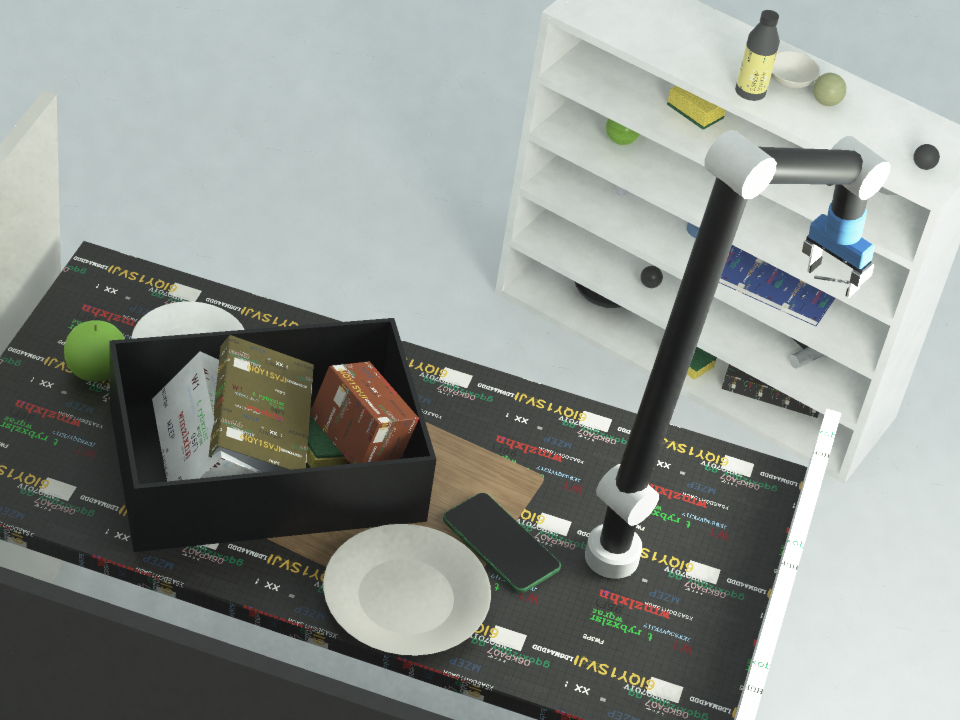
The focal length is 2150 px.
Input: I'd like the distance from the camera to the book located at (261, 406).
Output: Roughly 2.73 m from the viewpoint.
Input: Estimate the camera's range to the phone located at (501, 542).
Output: Its depth is about 2.78 m.
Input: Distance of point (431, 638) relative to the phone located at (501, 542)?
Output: I get 0.19 m.
